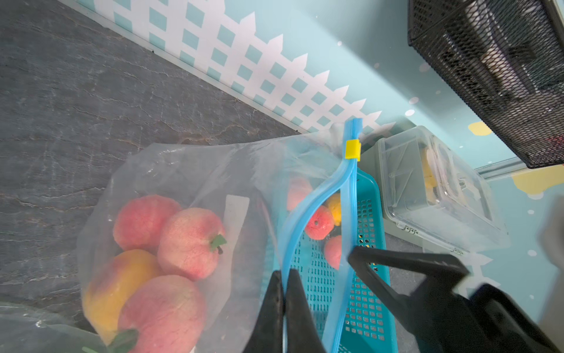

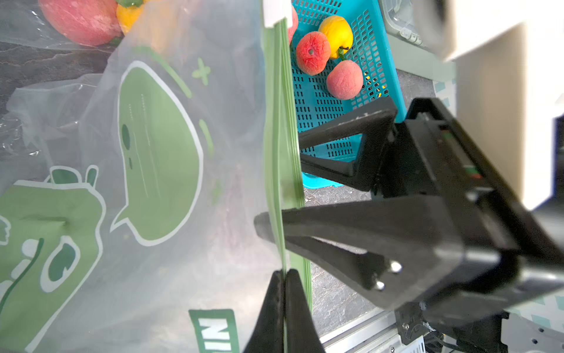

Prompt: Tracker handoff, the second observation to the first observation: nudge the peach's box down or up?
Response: down

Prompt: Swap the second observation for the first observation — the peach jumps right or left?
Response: left

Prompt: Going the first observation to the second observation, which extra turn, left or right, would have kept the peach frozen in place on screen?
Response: right

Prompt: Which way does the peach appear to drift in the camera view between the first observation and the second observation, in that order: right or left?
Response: right

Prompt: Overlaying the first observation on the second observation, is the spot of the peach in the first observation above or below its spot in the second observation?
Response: below

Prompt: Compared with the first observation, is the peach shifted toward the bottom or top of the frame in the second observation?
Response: top

